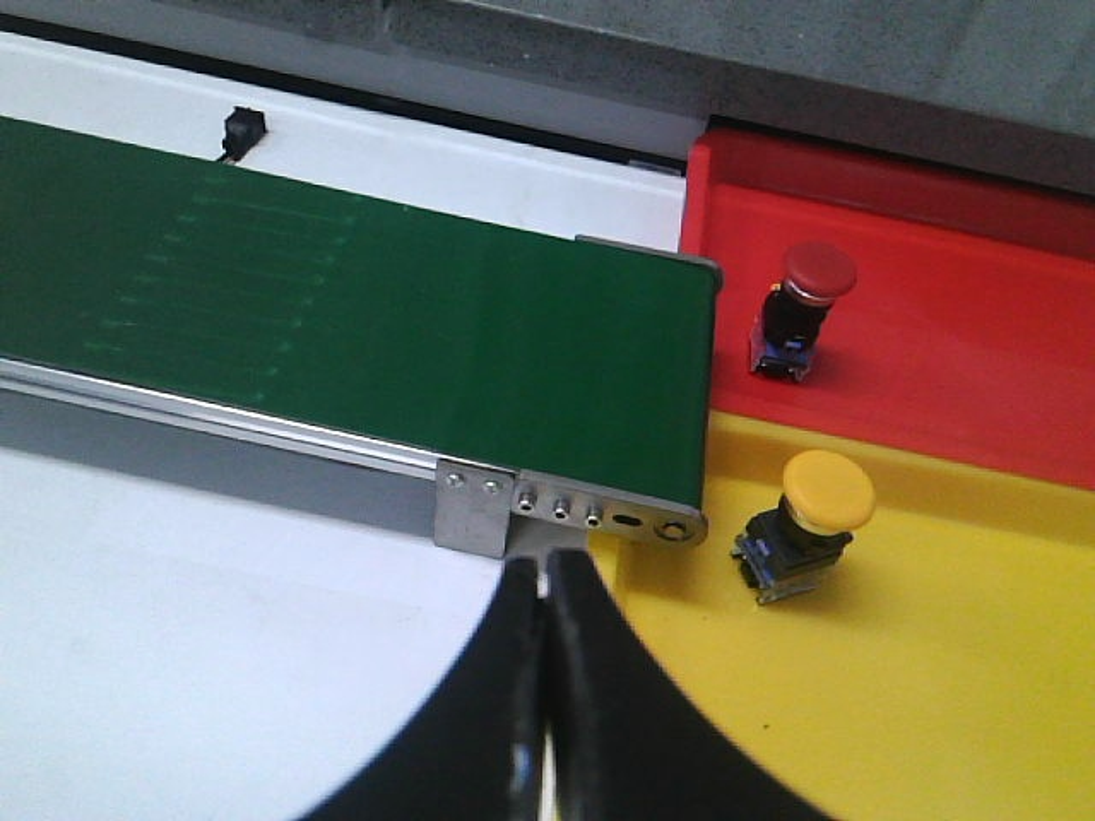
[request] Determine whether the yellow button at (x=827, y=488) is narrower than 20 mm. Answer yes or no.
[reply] No
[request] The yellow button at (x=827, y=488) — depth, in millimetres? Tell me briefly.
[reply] The yellow button at (x=827, y=488) is at a depth of 345 mm.
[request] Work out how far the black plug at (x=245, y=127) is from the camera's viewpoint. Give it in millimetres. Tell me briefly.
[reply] The camera sees the black plug at (x=245, y=127) at a depth of 559 mm.
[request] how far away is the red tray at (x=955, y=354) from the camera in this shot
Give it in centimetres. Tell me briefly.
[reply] The red tray at (x=955, y=354) appears at a camera distance of 51.1 cm.
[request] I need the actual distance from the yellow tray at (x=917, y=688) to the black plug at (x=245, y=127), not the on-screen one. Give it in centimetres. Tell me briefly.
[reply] Between the yellow tray at (x=917, y=688) and the black plug at (x=245, y=127), the distance is 50.7 cm.
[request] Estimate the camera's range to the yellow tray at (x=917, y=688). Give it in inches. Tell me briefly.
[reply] The yellow tray at (x=917, y=688) lies at roughly 14.7 in from the camera.
